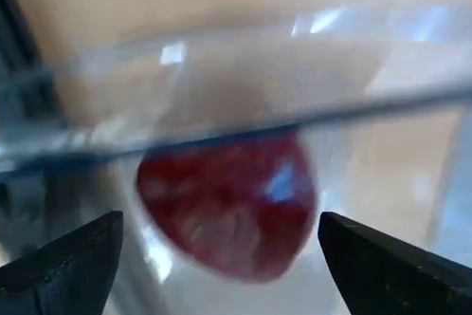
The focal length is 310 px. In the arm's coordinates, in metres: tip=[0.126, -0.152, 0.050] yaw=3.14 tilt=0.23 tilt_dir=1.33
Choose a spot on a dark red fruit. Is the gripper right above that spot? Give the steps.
Dark red fruit: pixel (246, 178)
Going straight down, the gripper lands at: (218, 173)
Gap right in the picture ≈ 0.012 m
Gap up in the picture ≈ -0.002 m
Picture right, in the arm's axes = (cos(yaw), sin(yaw)) = (cos(3.14), sin(3.14)) = (-1.000, 0.002)
Picture up, in the arm's axes = (-sin(yaw), cos(yaw)) = (-0.002, -1.000)
Move = gap right * picture right + gap up * picture up = 0.012 * (-1.000, 0.002) + (-0.002) * (-0.002, -1.000) = (-0.012, 0.002) m
Goal = tip + move = (0.126, -0.152) + (-0.012, 0.002) = (0.114, -0.150) m
Length of the move = sqrt((-0.012)^2 + 0.002^2) = 0.012 m
Lined up (within 0.02 m)? 0.012 < 0.02, so yes
